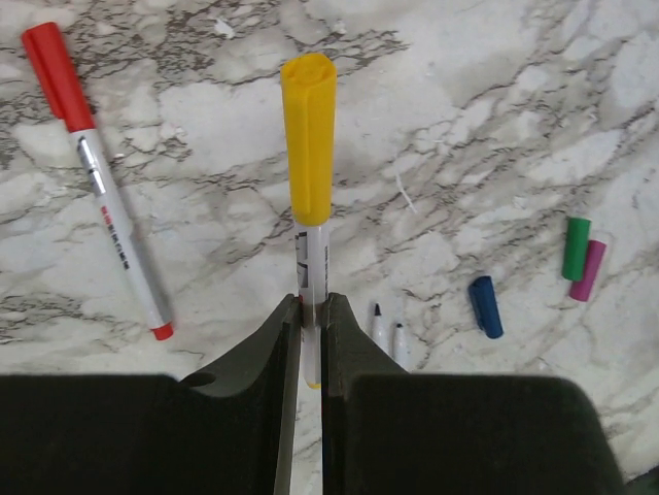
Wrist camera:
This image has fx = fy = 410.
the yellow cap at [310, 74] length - 4.5 centimeters
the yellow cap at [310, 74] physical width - 1.1 centimeters
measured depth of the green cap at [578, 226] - 25.7 centimeters
